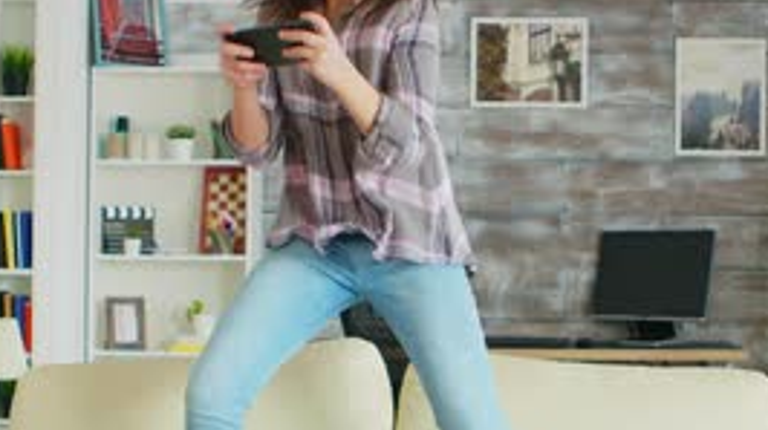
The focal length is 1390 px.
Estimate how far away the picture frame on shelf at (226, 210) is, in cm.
554.3
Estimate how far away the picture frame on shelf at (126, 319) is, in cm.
555.5
